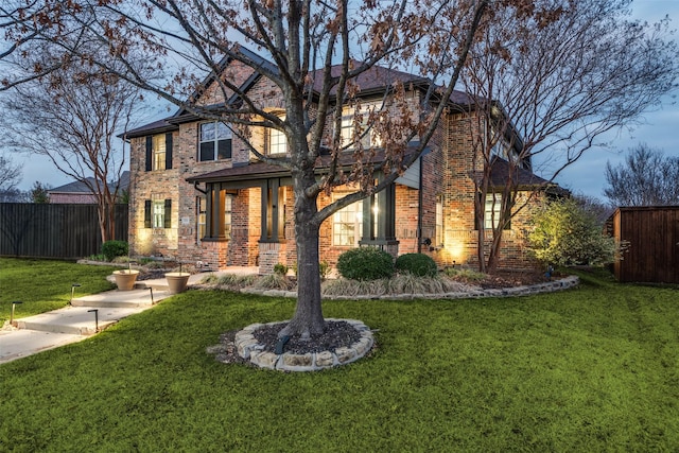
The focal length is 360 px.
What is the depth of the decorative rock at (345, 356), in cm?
408.2
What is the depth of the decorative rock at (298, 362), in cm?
390.0
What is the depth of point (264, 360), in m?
3.982
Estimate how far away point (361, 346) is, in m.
4.340
